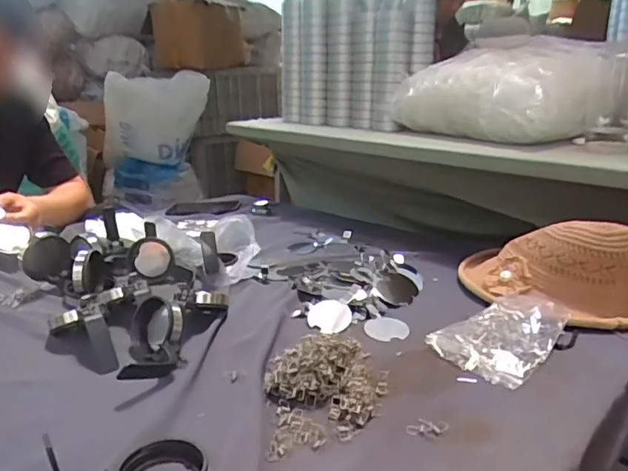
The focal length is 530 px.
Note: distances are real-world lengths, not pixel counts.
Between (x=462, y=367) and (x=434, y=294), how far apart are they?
0.660 feet

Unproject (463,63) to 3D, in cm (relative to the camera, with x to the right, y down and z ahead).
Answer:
(25.2, -29.1, 89.8)

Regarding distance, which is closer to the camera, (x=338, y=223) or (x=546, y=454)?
(x=546, y=454)

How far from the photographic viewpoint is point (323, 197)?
1354mm

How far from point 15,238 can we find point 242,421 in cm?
56.1

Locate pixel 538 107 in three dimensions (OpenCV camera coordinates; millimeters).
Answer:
(341, -194, 808)

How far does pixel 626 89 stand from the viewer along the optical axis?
860 millimetres

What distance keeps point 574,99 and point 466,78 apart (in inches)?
6.69

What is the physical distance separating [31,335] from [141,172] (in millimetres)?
1854

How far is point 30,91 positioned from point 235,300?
62.0 centimetres

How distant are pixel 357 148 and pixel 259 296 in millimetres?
361

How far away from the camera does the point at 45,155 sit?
108.2cm

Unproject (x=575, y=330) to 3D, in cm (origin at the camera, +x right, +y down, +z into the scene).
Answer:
(31.7, 11.5, 64.3)

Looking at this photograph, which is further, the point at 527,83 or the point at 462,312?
the point at 527,83

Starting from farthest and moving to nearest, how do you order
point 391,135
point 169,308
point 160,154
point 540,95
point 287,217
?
point 160,154 > point 287,217 > point 391,135 > point 540,95 > point 169,308

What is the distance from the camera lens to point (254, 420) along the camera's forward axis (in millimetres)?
509

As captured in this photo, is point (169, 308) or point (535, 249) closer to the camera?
point (169, 308)

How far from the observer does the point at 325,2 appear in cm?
94.0

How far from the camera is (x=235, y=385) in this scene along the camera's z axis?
0.560 metres

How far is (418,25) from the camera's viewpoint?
1.000 metres

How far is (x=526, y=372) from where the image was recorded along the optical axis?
1.854 ft

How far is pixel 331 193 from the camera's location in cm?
133.1

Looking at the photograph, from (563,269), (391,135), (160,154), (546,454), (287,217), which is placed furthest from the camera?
(160,154)
